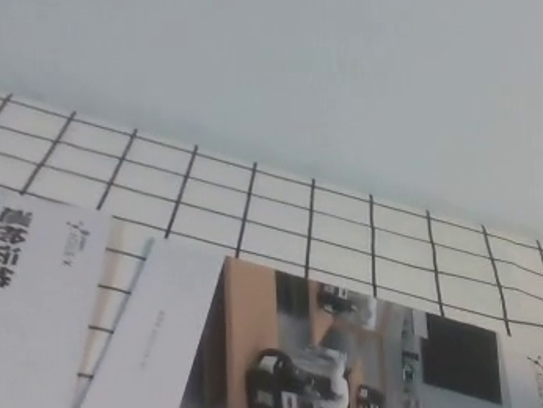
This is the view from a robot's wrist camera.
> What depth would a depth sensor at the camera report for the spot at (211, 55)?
28.7 in.
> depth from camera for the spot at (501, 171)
30.3 in.
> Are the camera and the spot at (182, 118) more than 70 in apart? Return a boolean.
False
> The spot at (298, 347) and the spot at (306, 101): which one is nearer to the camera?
The spot at (298, 347).
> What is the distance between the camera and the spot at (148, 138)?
29.9 in.
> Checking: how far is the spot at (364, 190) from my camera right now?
30.9 in.
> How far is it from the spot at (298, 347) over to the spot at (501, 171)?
11.3 in.
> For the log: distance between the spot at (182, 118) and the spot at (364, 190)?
6.3 in.
